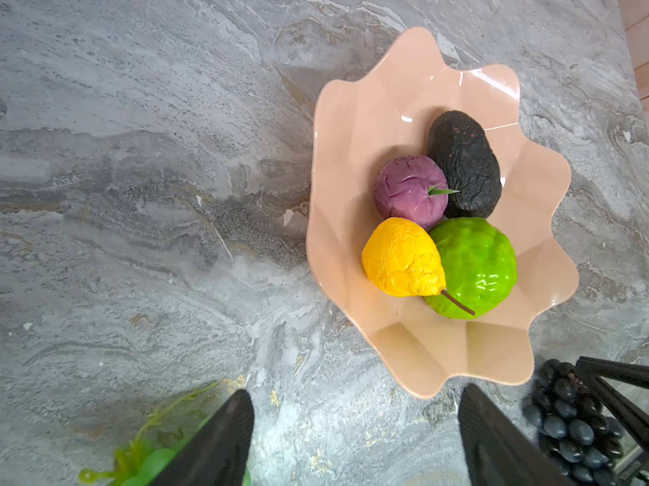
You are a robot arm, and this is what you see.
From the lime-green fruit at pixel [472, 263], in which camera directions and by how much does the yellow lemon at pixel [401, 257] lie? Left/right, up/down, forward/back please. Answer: 52 mm left, then 5 mm up, then 15 mm back.
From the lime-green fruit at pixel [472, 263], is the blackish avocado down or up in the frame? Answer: Up.
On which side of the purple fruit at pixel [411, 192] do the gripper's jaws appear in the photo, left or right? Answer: Left.
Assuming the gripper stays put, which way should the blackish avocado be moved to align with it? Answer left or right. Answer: Left.
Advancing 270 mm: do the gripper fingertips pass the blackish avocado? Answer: Yep.
